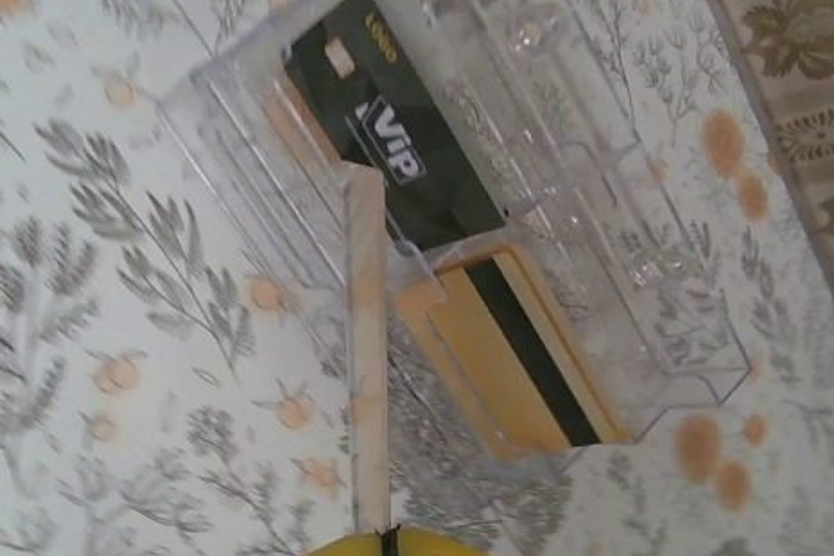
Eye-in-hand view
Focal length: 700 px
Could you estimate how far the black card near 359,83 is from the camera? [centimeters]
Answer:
23.4
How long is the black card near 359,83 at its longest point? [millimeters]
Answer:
87
